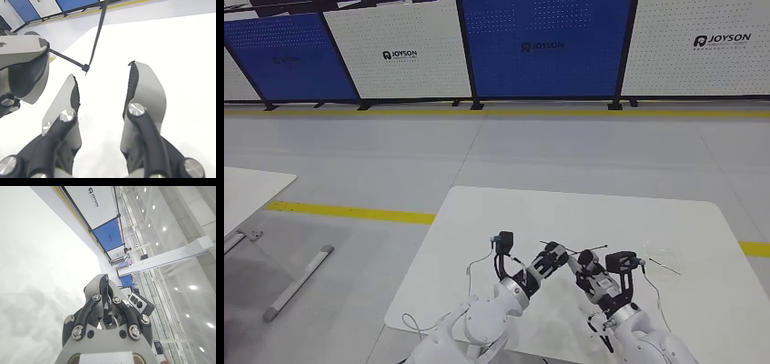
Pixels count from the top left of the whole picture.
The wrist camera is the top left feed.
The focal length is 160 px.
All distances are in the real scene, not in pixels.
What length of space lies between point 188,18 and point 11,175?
474 millimetres

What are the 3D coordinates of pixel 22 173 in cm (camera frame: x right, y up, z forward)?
(-3.6, -3.5, 7.1)

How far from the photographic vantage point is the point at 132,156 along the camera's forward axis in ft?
0.276

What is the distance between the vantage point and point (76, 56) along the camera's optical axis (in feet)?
1.707

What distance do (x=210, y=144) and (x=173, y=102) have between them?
3.19 inches

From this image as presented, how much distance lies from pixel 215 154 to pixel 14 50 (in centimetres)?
24.1

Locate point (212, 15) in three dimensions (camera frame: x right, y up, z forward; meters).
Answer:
(0.257, 0.182, 0.366)

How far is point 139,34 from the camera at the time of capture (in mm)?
449

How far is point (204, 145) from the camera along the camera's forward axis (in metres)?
0.208

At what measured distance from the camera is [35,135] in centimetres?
36.3

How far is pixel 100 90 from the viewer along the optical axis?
36.8 cm

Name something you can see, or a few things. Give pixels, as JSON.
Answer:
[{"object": "black zip tie", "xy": [103, 16]}]

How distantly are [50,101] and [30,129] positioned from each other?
0.077 m

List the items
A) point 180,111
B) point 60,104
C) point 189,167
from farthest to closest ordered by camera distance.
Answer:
1. point 180,111
2. point 60,104
3. point 189,167

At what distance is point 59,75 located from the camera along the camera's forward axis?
1.591 feet

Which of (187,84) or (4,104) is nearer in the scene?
(4,104)

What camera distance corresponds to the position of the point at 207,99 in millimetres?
245
